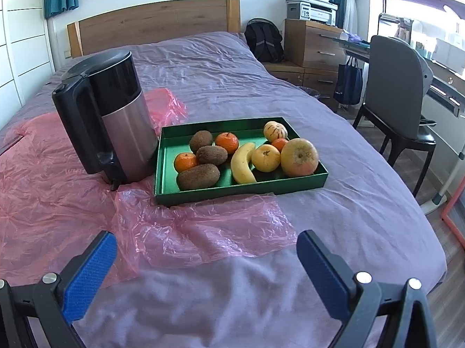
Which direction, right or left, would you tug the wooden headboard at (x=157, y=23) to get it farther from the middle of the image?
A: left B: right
A
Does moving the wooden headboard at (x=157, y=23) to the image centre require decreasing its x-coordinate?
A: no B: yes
A
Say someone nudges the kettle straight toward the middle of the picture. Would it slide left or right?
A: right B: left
A
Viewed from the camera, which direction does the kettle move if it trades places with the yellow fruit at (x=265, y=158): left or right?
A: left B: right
B
